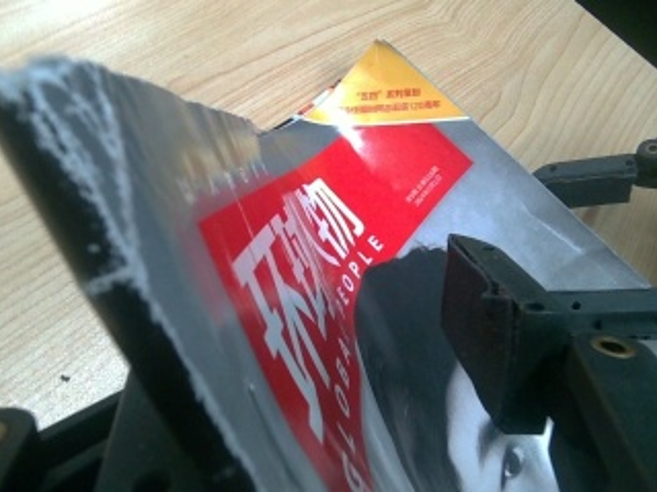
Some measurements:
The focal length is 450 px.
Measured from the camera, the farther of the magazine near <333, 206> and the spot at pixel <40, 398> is the magazine near <333, 206>.
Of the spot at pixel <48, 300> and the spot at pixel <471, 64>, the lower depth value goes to the spot at pixel <48, 300>.
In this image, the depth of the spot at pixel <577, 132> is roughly 24 cm.
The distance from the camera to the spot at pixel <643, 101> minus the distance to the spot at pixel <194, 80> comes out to 10 cm.
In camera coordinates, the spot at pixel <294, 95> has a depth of 19 cm.
